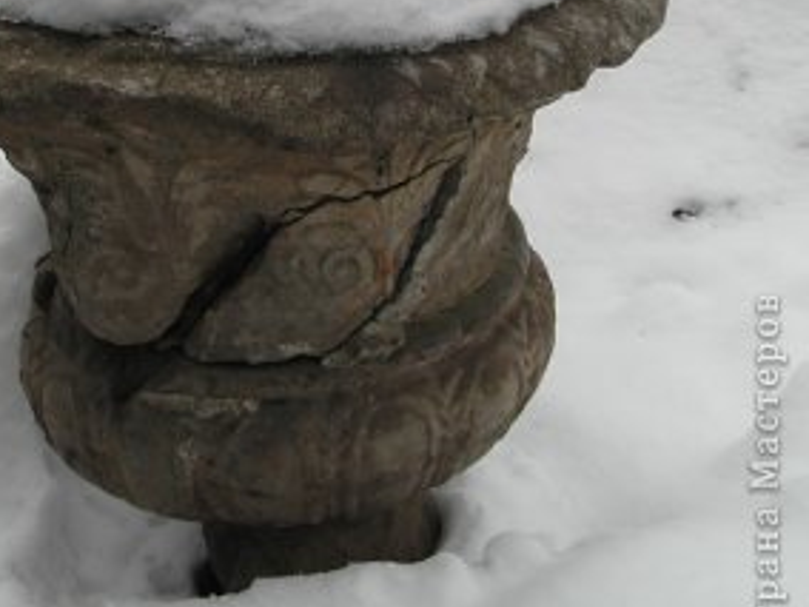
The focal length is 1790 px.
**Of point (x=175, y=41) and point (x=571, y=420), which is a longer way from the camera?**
Point (x=571, y=420)

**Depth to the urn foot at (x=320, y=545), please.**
Roughly 122.2 centimetres

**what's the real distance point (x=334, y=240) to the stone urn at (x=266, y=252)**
Roughly 4.2 centimetres

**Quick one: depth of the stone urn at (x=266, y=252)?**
Roughly 107.6 centimetres

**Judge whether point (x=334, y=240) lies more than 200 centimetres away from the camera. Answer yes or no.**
No

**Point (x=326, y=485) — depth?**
Roughly 113.1 centimetres

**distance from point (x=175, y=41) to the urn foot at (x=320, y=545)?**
Roughly 41.8 centimetres

